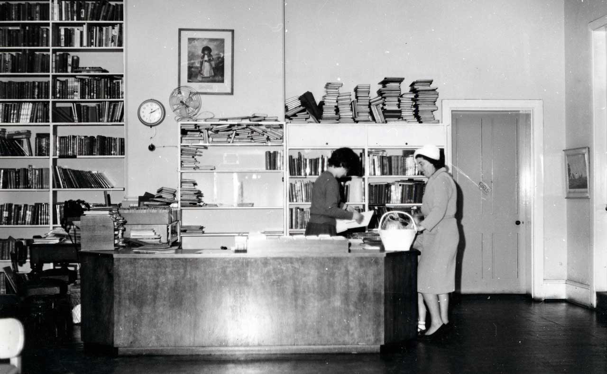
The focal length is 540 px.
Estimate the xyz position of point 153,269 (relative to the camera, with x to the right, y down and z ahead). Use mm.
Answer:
(-1117, 618, 4043)

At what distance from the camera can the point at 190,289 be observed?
159 inches

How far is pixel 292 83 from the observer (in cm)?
678

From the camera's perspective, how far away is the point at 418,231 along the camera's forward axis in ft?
14.9

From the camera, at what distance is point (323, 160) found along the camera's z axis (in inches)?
253

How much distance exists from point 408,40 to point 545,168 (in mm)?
2372

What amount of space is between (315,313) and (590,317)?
10.8 feet

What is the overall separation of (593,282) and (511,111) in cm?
230

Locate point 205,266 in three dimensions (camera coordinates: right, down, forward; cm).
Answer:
(-73, 59, 404)

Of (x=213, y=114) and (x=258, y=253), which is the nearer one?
(x=258, y=253)

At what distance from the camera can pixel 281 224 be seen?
22.1ft

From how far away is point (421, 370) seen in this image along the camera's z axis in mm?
3729

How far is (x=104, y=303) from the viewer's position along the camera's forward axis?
4.04m

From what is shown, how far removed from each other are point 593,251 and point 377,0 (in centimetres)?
394

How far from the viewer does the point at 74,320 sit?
523 centimetres

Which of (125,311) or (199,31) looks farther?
(199,31)

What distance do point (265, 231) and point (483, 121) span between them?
323cm

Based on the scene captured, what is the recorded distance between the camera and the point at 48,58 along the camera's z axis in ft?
21.6

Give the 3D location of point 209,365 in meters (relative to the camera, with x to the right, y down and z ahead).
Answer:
(-0.67, 1.26, 3.85)

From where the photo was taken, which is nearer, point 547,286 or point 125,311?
point 125,311

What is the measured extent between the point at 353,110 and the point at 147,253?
327 centimetres
